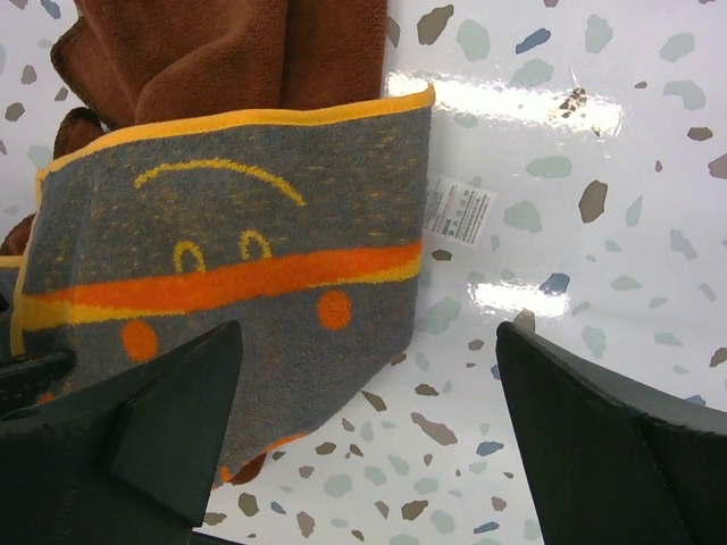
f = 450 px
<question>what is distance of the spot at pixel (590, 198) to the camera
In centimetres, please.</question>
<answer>21.8</answer>
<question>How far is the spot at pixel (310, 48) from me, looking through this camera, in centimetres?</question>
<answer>20.9</answer>
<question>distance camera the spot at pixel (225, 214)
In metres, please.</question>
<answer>0.201</answer>
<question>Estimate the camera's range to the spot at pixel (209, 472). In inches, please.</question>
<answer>4.7</answer>
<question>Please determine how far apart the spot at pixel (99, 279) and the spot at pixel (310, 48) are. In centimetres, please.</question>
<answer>14.8</answer>
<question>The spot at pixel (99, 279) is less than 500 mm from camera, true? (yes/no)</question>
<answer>yes</answer>
